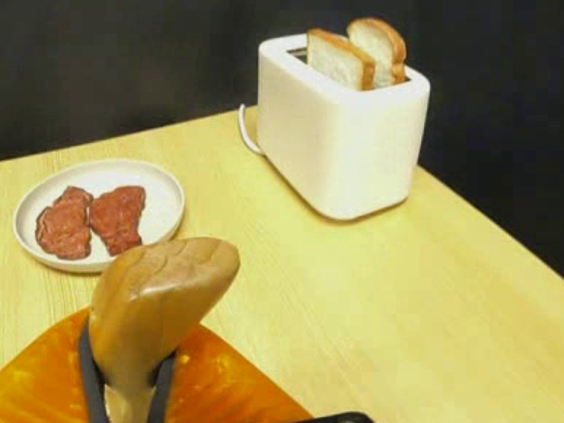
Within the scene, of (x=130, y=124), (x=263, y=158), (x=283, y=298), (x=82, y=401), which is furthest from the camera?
(x=130, y=124)

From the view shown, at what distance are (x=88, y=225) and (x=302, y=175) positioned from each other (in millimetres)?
258

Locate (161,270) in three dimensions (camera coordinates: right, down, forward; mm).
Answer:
(-26, 15, 101)

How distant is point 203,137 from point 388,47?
13.64 inches

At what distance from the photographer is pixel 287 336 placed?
1.357 ft

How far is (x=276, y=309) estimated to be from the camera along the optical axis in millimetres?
439

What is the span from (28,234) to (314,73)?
38.7 cm

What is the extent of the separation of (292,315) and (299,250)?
0.311 feet

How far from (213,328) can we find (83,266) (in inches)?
6.21

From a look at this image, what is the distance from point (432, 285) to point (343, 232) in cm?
12.7

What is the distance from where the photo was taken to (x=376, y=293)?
45.0 cm

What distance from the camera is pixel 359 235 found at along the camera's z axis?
0.52 m

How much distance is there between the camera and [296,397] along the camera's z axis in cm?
36.0

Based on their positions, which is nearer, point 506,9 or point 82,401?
point 82,401

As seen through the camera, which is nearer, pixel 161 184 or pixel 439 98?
pixel 161 184

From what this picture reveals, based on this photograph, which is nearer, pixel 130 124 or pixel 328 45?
pixel 328 45

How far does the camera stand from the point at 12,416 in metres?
0.08

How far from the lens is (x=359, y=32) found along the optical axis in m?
0.47

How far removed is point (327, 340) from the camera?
0.41m

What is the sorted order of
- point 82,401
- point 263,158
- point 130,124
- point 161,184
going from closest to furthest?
point 82,401, point 161,184, point 263,158, point 130,124

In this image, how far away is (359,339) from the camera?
0.41 m

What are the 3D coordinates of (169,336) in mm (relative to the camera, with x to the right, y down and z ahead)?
(-25, 35, 109)

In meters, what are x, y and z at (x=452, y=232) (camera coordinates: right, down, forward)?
(0.198, 0.037, 0.513)
